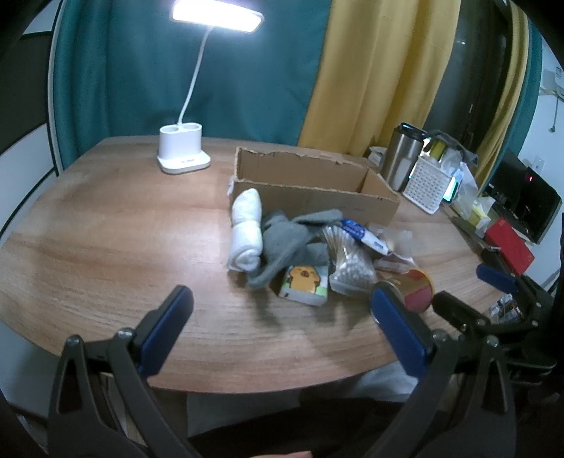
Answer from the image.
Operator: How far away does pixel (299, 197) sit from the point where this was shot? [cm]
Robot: 27.0 cm.
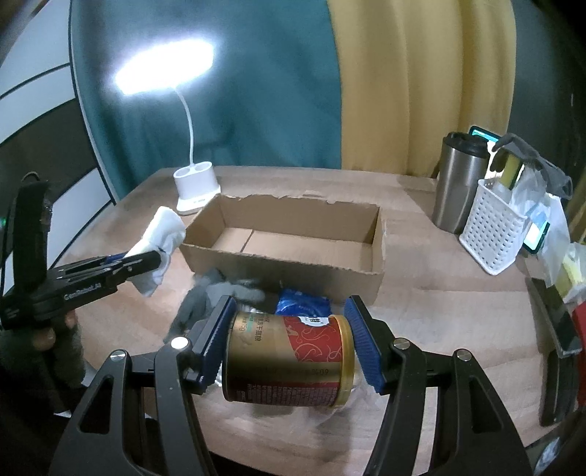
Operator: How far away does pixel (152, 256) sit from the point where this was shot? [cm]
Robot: 18.8 cm.
